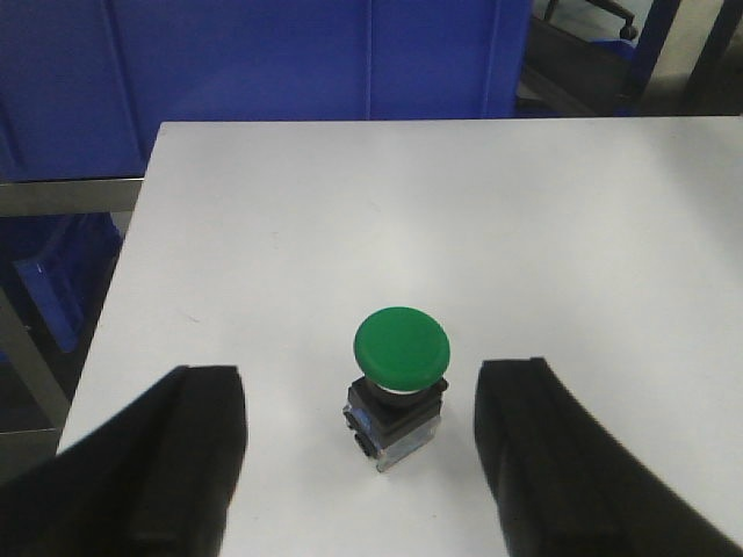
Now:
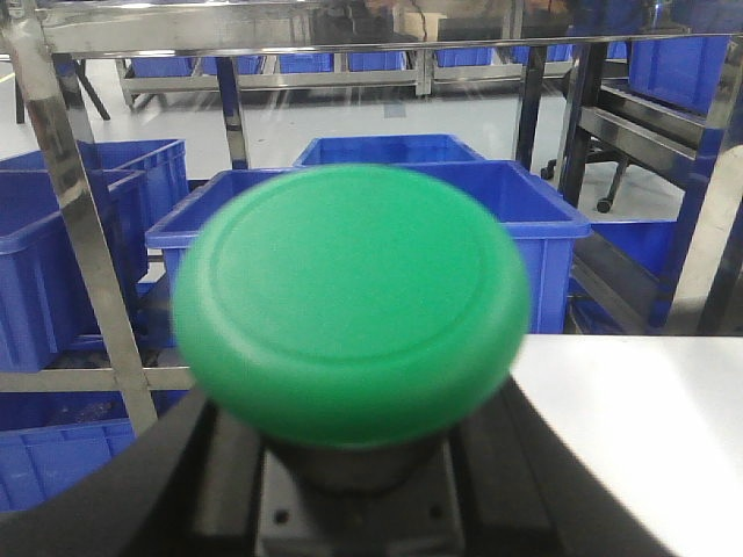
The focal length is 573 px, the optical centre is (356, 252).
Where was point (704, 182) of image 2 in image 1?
out of view
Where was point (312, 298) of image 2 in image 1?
moved
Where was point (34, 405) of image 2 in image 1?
out of view
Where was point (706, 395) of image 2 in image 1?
[687, 183]
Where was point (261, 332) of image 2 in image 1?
moved
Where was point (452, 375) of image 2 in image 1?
moved
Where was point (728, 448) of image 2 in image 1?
[721, 242]
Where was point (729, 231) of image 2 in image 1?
out of view
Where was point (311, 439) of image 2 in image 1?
on the gripper
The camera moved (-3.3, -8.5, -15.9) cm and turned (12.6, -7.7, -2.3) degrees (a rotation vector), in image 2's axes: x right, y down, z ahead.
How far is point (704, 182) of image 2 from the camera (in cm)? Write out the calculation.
In image 1: out of view, so can't triangulate
Depth by eye ~ 57.5 cm
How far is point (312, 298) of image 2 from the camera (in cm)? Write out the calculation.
In image 1: it moved, so can't triangulate
Depth by eye ~ 7.4 cm
